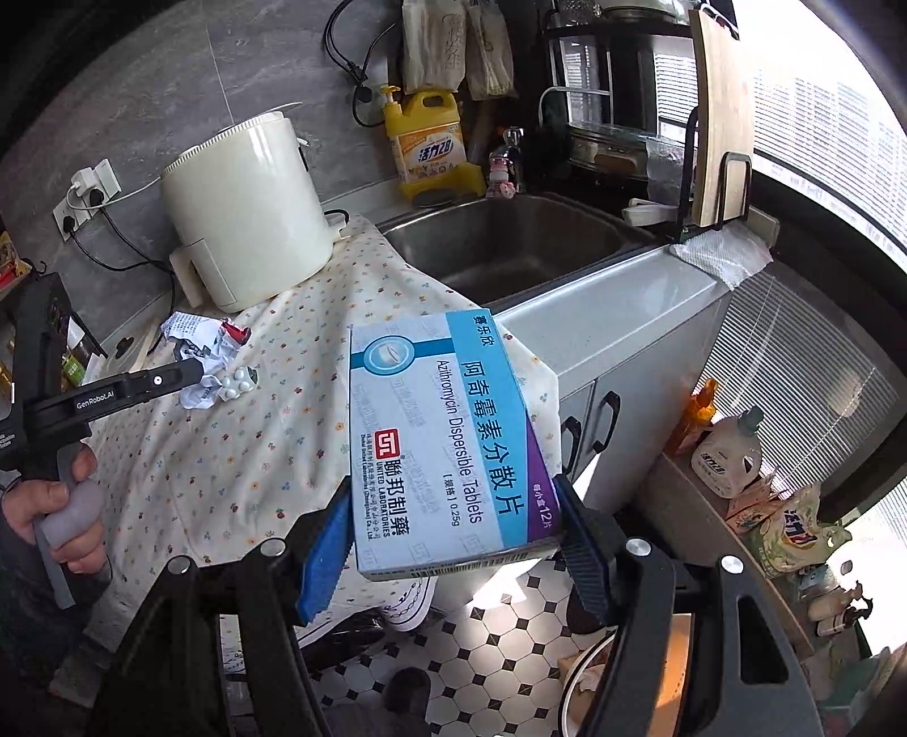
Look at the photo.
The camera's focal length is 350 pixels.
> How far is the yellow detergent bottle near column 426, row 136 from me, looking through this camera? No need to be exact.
52 centimeters.
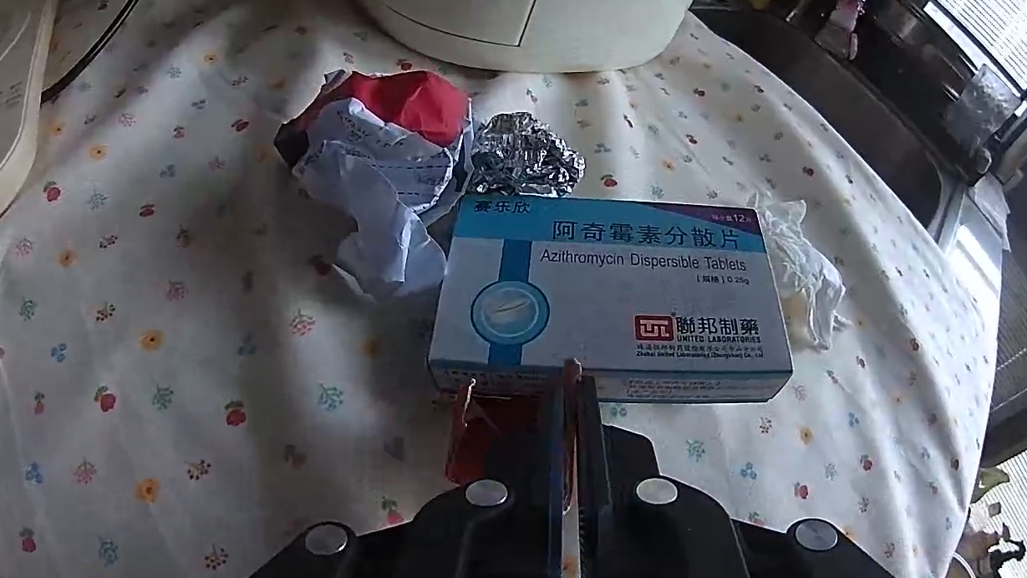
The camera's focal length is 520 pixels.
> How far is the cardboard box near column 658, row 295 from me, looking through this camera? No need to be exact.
15 centimeters.
